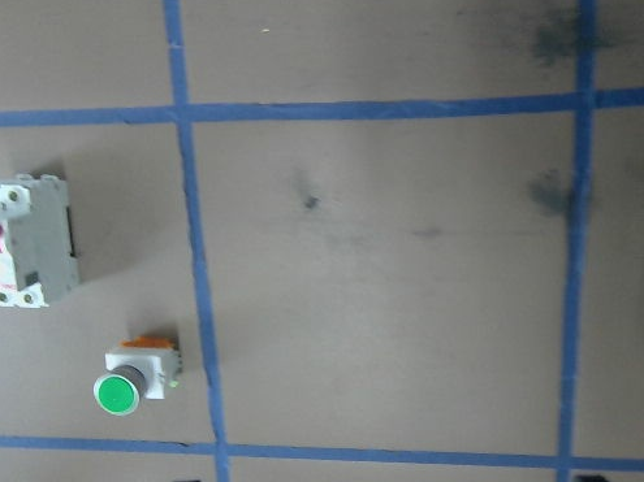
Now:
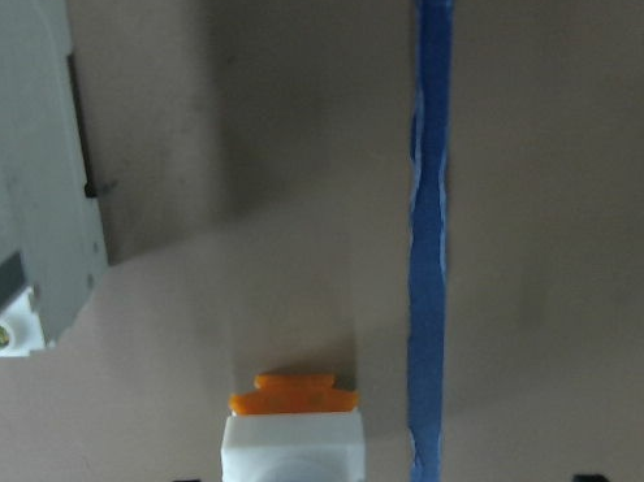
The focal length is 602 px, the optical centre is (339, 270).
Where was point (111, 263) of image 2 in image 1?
[80, 283]
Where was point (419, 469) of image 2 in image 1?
[211, 389]
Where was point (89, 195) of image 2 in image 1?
[72, 256]
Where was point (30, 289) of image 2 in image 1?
[40, 284]
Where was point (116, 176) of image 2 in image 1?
[83, 250]
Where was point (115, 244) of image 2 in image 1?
[82, 276]
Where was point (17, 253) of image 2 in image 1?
[36, 271]
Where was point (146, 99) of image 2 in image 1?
[94, 222]
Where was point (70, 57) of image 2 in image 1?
[68, 208]
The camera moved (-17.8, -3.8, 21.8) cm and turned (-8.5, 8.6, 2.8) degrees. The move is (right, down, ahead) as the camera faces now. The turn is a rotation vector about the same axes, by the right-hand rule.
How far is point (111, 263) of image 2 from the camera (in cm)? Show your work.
Same point in image 1: (80, 283)
Lens distortion: small
Without the rotation = (80, 283) rotated by (8.5, -8.6, -2.8) degrees = (-39, 207)
Parallax in x = -39 - 111 = -150 px
Pixels from centre = -39 - 339 = -378 px
Depth = (focal length * move right - pixels from centre * move ahead) / parallax = (602 * (-17.8) - (-378) * 21.8) / (-150) = (-10715.6 - (-8240.4)) / (-150) = -2475.2 / (-150) = 16.5 cm
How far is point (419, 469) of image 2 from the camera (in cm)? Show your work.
Same point in image 1: (211, 389)
Lens distortion: small
Without the rotation = (211, 389) rotated by (8.5, -8.6, -2.8) degrees = (120, 310)
Parallax in x = 120 - 419 = -299 px
Pixels from centre = 120 - 339 = -219 px
Depth = (focal length * move right - pixels from centre * move ahead) / parallax = (602 * (-17.8) - (-219) * 21.8) / (-299) = (-10715.6 - (-4774.2)) / (-299) = -5941.4 / (-299) = 19.9 cm
